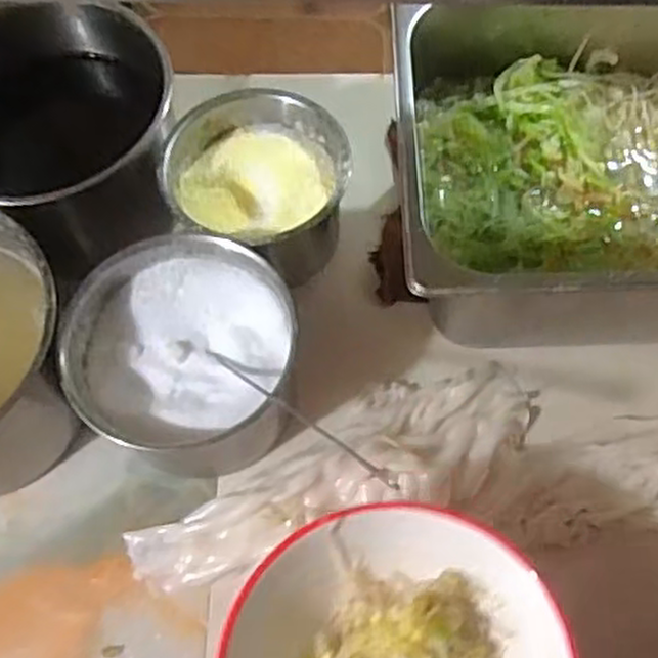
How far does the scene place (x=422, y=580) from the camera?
49.0cm

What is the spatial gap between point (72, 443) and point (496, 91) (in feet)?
1.424

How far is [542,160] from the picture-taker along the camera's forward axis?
23.71 inches

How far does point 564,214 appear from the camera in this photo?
0.588m

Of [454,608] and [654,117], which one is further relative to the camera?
[654,117]

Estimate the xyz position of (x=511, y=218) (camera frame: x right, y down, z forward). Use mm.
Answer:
(138, -83, 590)

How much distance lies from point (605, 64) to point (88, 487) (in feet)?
1.749

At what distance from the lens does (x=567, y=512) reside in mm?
557

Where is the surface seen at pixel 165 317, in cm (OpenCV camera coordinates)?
(-11.7, -0.7, 57.4)

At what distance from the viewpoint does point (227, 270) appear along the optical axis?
57.5 centimetres

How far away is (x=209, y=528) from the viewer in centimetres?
56.9

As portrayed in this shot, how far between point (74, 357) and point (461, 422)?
0.288 m

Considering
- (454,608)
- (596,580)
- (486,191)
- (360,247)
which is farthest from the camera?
(360,247)

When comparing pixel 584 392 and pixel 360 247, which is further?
pixel 360 247

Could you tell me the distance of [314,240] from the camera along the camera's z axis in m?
0.642

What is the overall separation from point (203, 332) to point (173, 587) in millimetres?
187

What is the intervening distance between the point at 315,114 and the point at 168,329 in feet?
0.672

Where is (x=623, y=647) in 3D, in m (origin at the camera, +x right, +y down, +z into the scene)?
(0.206, 0.223, 0.525)

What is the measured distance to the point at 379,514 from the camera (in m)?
0.490

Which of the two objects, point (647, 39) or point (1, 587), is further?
point (647, 39)

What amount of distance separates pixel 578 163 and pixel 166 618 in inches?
17.98

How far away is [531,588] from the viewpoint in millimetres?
452

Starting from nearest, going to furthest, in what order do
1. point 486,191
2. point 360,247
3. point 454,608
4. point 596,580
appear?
1. point 454,608
2. point 596,580
3. point 486,191
4. point 360,247
